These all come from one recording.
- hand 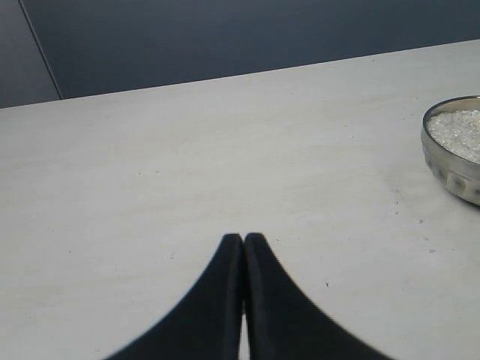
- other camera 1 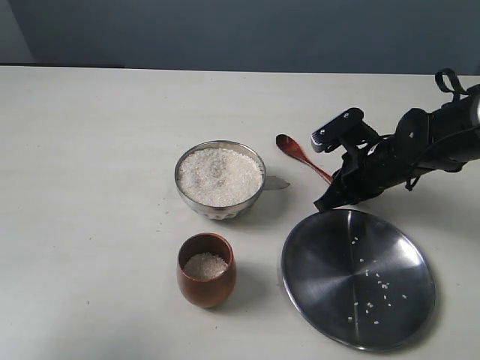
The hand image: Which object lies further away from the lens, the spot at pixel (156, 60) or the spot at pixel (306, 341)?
spot at pixel (156, 60)

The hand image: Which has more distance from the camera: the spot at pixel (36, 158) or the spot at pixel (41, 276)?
spot at pixel (36, 158)

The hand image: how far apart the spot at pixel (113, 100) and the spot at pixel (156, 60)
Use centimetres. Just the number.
28.8

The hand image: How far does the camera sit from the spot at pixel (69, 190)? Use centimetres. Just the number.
45.4

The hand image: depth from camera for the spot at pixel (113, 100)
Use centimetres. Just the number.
66.9

